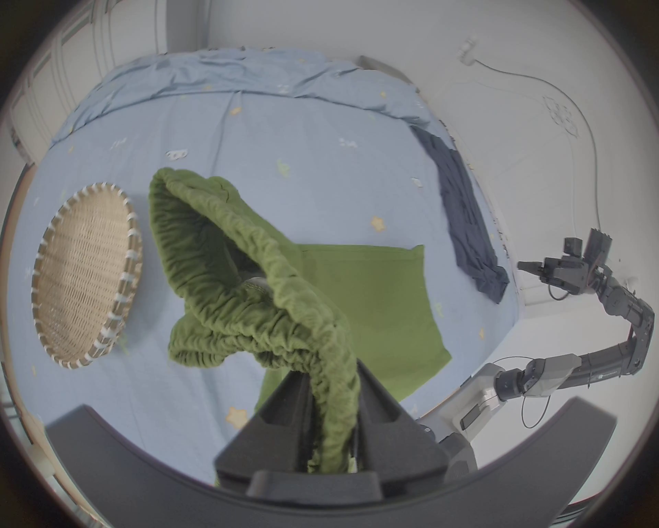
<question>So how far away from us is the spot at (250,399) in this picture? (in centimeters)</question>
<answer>The spot at (250,399) lies at roughly 20.7 centimeters from the camera.</answer>
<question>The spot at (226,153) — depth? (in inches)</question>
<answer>The spot at (226,153) has a depth from the camera of 11.6 inches.</answer>
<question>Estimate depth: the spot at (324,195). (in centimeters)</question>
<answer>From where the picture was taken, the spot at (324,195) is about 34.0 centimeters away.</answer>
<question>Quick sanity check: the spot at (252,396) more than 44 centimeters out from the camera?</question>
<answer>no</answer>
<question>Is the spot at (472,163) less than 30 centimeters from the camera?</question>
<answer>no</answer>
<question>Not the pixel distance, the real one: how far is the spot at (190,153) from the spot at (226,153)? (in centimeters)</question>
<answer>The spot at (190,153) and the spot at (226,153) sit about 7.8 centimeters from each other.</answer>
